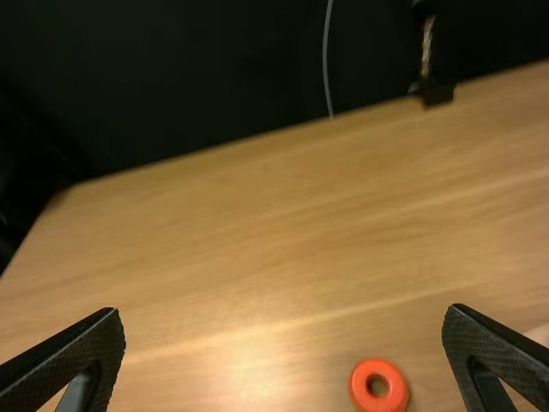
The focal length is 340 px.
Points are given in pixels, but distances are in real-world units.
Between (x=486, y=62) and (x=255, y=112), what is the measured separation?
48.3 cm

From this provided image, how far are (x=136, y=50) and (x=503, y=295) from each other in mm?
622

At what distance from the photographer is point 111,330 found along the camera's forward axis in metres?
0.075

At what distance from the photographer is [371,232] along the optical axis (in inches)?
14.78

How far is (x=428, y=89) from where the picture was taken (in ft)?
1.677

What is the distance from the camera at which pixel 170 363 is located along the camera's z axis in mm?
317

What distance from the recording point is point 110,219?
50.6cm

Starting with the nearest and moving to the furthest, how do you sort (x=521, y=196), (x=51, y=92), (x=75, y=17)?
1. (x=521, y=196)
2. (x=75, y=17)
3. (x=51, y=92)

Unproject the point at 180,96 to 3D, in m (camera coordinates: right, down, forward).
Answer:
(-0.182, -0.203, 0.630)

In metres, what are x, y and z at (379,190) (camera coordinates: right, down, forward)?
(0.128, -0.017, 0.419)

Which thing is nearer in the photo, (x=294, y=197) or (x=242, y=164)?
(x=294, y=197)

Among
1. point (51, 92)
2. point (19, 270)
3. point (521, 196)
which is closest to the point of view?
point (521, 196)

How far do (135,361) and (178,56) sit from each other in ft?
1.599

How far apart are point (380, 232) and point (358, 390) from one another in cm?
17.4

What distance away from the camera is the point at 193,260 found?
40.6 centimetres

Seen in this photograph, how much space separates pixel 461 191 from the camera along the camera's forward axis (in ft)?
1.268

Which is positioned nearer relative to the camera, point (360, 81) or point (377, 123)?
point (377, 123)

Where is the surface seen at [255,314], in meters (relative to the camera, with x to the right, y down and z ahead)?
(-0.022, 0.110, 0.334)

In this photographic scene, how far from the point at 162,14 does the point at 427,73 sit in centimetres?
43.8

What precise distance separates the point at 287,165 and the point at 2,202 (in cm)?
45.5

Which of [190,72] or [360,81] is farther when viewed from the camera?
[360,81]

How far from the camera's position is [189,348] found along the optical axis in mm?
323

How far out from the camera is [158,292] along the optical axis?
0.383 metres
